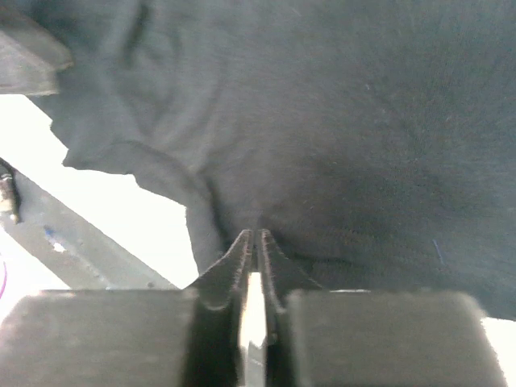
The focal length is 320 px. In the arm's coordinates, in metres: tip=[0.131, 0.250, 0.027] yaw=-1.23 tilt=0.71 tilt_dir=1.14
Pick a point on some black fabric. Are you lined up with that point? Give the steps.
Black fabric: pixel (344, 126)
Spot straight below the gripper: (267, 228)
Gap right in the image ≈ 0.034 m
Gap up in the image ≈ 0.053 m
Image right, in the arm's axes = (cos(yaw), sin(yaw)) = (cos(-1.23), sin(-1.23)) = (0.334, -0.942)
Image up, in the arm's axes = (-sin(yaw), cos(yaw)) = (0.942, 0.334)
Move = gap right × image right + gap up × image up = 0.034 × (0.334, -0.942) + 0.053 × (0.942, 0.334) = (0.061, -0.014) m
Goal = tip + move = (0.131, 0.250) + (0.061, -0.014) = (0.192, 0.236) m
Distance to move = √(0.061² + (-0.014)²) = 0.063 m
Lined up (within 0.02 m)? 0.063 ≥ 0.02, so no
